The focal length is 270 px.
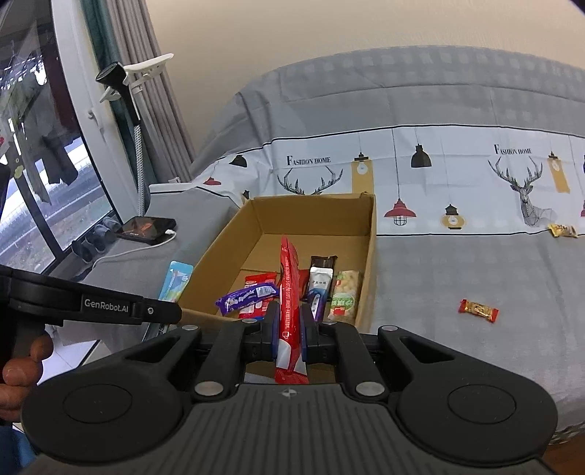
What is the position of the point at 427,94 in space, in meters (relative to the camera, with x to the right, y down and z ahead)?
(0.382, -0.419, 0.612)

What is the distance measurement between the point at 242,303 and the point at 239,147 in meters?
0.597

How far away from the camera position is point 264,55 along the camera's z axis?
838 millimetres

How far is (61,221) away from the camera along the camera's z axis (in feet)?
6.383

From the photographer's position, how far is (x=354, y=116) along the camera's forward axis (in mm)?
705

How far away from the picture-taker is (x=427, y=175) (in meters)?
0.635

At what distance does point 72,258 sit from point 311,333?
2660mm

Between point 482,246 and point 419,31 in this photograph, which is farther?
point 419,31

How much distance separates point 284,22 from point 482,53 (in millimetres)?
672

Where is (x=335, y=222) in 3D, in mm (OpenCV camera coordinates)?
(98, -48, 596)

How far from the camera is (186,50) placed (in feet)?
2.957

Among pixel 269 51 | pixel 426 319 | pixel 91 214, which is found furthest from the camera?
pixel 91 214

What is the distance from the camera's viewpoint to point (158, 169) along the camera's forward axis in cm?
96.8

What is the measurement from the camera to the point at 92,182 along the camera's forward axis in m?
2.280

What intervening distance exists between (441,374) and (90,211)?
3.076 m

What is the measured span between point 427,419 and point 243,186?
0.723 meters

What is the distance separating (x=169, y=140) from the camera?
1.045 meters

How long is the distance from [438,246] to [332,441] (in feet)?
1.944

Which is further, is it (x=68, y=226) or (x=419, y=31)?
(x=68, y=226)

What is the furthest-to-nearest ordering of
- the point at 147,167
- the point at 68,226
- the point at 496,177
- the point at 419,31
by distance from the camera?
the point at 68,226
the point at 147,167
the point at 419,31
the point at 496,177

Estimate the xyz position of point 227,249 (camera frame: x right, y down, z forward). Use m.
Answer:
(-0.126, 0.010, 0.540)

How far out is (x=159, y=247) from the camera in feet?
1.601

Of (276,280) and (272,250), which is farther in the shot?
(272,250)
